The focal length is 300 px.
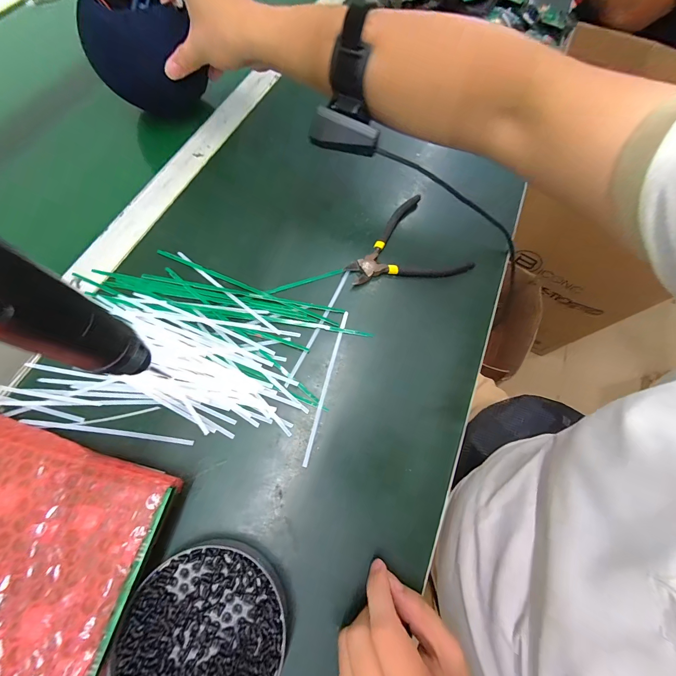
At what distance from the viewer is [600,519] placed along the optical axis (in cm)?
20.7

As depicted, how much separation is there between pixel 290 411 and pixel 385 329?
0.424 feet

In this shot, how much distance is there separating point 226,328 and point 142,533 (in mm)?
174

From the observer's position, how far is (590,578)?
0.198 m

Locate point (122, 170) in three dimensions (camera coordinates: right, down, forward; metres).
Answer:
(-0.334, -0.260, 0.470)

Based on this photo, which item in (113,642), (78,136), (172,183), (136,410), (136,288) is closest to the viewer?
(113,642)

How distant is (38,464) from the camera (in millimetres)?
215

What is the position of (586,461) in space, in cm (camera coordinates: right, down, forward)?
(19.2, 9.5, 23.4)

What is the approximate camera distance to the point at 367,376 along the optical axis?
30.7 cm

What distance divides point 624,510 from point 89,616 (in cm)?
34.5

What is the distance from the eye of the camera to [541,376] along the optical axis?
1.298 meters

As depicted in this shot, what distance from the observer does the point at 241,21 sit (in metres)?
0.282

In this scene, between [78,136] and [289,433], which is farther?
[78,136]

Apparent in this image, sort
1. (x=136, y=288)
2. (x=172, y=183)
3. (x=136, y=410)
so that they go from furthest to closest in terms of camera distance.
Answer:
(x=172, y=183)
(x=136, y=288)
(x=136, y=410)

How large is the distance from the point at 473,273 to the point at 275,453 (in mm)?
290

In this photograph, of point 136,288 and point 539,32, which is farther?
point 539,32

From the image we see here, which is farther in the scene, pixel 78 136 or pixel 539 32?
pixel 539 32

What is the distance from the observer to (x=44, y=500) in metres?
0.206

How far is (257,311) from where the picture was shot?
313mm

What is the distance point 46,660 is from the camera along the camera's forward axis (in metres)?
0.178

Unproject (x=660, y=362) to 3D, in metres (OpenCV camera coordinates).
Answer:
(1.203, 0.090, 1.132)

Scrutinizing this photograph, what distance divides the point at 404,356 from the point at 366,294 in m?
0.080

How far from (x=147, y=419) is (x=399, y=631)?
252 mm
